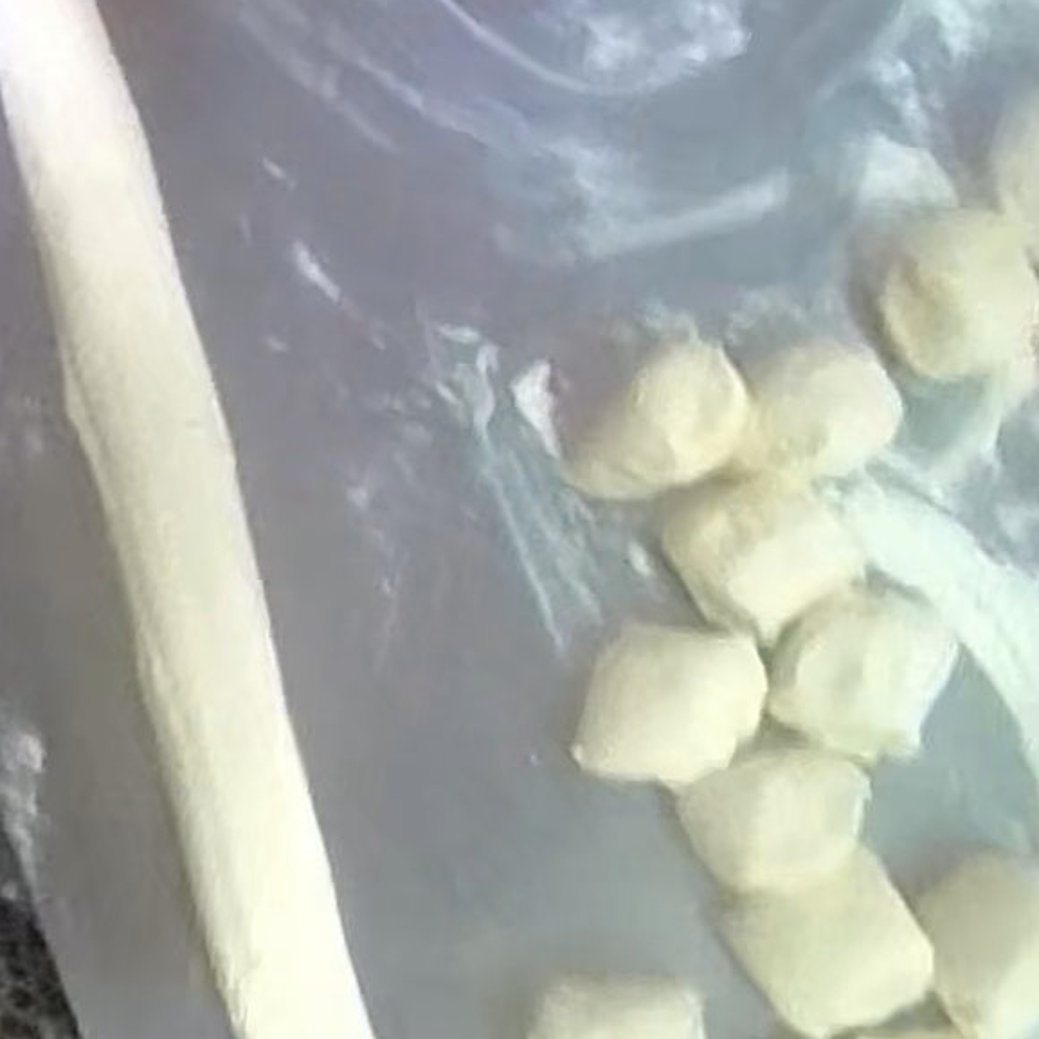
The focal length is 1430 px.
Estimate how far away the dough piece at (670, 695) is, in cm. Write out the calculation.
Edge pixels: (580, 707), (764, 707)
Actual size: about 5.6 cm
Apparent size = 764 - 580 = 184 px
Distance from the camera = focal length * actual size / apparent size = 1430 * 5.6 / 184 = 43.5 cm
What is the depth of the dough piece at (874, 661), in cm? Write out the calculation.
Edge pixels: (769, 661), (957, 661)
Actual size: about 5.8 cm
Apparent size = 957 - 769 = 188 px
Distance from the camera = focal length * actual size / apparent size = 1430 * 5.8 / 188 = 44.1 cm
